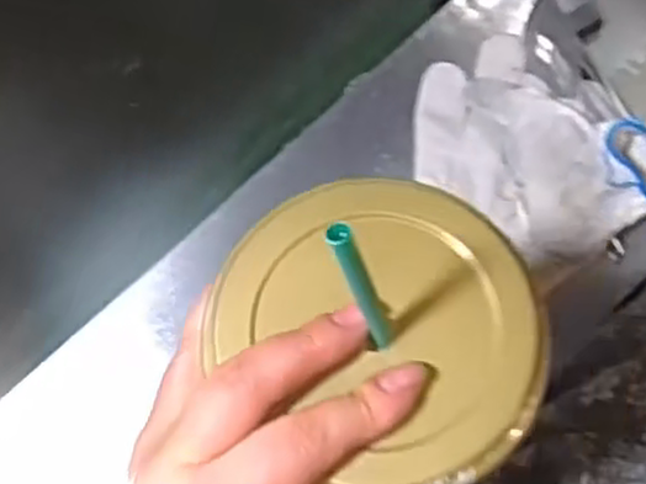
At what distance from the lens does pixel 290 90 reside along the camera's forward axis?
2.103 ft

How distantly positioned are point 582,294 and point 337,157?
0.211 metres

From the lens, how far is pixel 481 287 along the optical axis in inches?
11.89

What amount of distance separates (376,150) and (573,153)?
0.126 meters

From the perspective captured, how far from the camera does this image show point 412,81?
60.9 cm

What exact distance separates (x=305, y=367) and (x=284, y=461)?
32mm

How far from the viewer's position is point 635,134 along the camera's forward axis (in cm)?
54.8

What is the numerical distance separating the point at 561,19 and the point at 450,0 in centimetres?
7.5

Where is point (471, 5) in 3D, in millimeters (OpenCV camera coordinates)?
(101, -157, 628)

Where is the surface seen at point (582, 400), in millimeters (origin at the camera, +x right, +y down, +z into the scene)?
(143, 88, 486)

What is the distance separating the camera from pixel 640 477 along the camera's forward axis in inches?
18.06

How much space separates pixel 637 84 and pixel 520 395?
37.0cm

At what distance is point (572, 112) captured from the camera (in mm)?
561

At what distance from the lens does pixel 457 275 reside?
0.305 metres

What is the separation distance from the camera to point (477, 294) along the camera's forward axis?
11.87 inches

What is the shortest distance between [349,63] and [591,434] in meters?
0.318

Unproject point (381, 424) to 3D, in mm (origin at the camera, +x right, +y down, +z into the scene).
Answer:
(18, 57, 277)

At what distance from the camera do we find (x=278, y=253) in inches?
12.15
